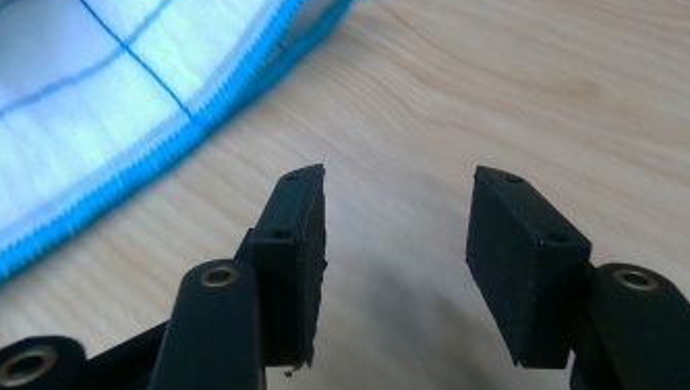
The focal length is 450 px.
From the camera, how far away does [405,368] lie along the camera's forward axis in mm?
121

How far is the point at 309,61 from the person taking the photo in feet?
0.600

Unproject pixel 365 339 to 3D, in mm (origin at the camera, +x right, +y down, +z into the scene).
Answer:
(6, 40, 126)

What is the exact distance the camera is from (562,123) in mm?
157

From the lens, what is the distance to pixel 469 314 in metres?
0.127

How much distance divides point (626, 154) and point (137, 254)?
164 mm

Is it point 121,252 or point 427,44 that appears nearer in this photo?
point 121,252

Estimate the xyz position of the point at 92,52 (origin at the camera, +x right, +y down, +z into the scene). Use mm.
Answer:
(-99, -56, 176)

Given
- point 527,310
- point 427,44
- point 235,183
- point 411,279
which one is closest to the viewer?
point 527,310

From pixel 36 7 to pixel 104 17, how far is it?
0.030 metres

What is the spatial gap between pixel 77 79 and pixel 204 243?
0.090 meters

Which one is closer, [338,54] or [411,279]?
[411,279]

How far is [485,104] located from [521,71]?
0.023 m

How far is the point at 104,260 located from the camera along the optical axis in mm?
144

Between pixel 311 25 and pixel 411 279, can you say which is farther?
pixel 311 25

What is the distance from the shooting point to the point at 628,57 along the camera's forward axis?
0.562 ft

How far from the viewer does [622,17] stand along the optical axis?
18.3 cm

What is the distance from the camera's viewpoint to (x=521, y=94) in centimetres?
16.6

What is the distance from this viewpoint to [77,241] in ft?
0.487

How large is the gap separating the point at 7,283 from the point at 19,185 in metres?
0.037

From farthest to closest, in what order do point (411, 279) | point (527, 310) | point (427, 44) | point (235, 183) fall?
point (427, 44)
point (235, 183)
point (411, 279)
point (527, 310)

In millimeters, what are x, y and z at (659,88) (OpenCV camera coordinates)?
(116, -39, 162)
